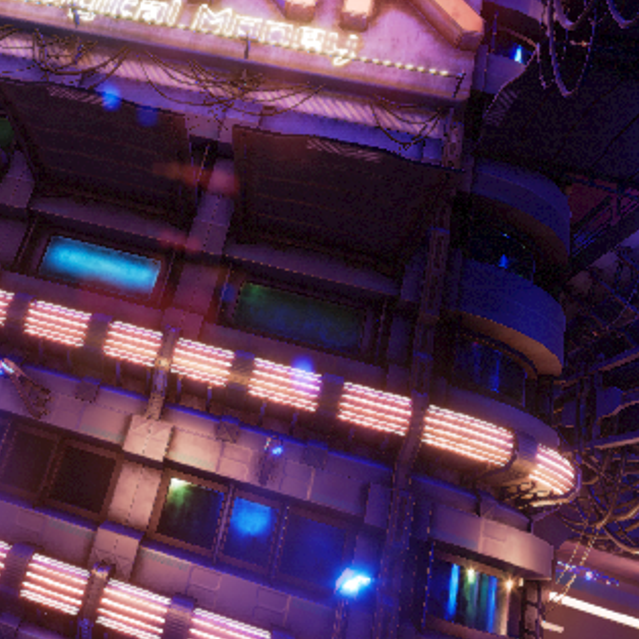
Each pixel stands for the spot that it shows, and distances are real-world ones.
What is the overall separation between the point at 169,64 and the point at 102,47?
1.92m

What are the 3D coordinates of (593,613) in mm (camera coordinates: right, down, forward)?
(24747, 26920, 73517)

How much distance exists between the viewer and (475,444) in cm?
1410

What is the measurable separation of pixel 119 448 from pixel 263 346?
12.5 feet

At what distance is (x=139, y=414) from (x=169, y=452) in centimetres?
103

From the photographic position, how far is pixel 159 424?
13.9m

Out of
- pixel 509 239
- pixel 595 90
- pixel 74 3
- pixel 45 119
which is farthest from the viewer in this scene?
pixel 509 239

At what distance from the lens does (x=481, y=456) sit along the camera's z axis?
14258mm

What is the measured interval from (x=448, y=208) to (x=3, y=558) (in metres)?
12.1

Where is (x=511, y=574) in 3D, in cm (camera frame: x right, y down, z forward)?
(379, 515, 1573)

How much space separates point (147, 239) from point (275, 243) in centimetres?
309

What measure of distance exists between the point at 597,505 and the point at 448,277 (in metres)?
9.66

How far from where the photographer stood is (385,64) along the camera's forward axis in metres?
15.2

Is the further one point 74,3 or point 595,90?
point 74,3

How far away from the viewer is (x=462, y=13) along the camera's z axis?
15736 mm

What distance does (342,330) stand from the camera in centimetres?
1577

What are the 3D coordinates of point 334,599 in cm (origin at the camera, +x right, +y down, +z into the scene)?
(12, 531, 1402)

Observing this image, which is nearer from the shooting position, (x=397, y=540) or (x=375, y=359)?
(x=397, y=540)

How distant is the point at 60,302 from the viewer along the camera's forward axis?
14.4m

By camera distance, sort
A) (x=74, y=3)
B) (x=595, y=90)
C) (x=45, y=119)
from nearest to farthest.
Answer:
(x=45, y=119), (x=595, y=90), (x=74, y=3)

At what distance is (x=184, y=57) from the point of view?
15867 millimetres

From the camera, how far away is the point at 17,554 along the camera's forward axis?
12.2 meters

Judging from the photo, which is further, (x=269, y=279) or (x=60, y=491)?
(x=269, y=279)
